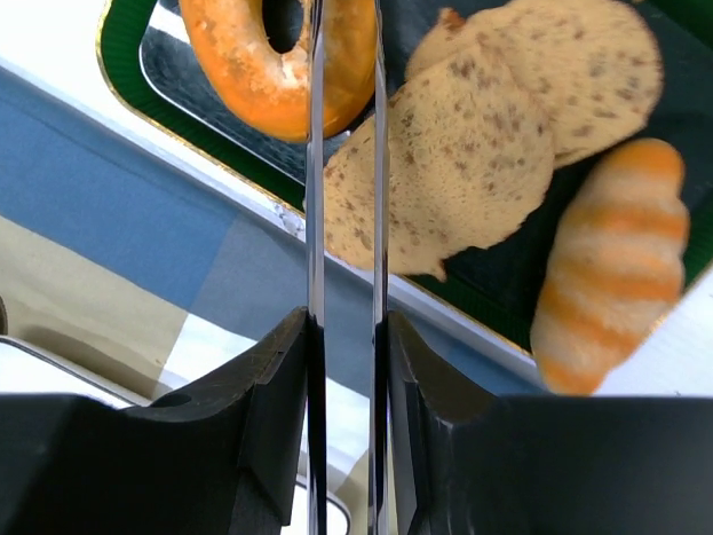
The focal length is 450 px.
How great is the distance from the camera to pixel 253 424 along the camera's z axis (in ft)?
0.25

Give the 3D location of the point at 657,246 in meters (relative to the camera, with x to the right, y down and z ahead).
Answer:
(0.138, -0.009, 0.201)

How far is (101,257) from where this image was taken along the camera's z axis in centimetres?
25.5

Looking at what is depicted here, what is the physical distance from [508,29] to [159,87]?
0.17 m

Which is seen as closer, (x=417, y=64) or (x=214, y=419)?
(x=214, y=419)

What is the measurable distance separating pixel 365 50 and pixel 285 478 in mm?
144

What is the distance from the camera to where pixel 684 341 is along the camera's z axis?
256 mm

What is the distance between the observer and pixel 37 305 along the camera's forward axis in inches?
10.74

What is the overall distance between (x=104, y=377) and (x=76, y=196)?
0.381ft

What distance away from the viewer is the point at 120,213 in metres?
0.25

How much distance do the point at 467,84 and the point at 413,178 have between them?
0.04 meters

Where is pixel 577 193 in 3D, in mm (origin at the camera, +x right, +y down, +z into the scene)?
(112, -38, 224)

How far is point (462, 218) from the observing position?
199mm

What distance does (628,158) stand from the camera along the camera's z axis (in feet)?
0.67

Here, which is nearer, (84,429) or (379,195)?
(84,429)

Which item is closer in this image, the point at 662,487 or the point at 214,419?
the point at 662,487

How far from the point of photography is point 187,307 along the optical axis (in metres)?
0.26
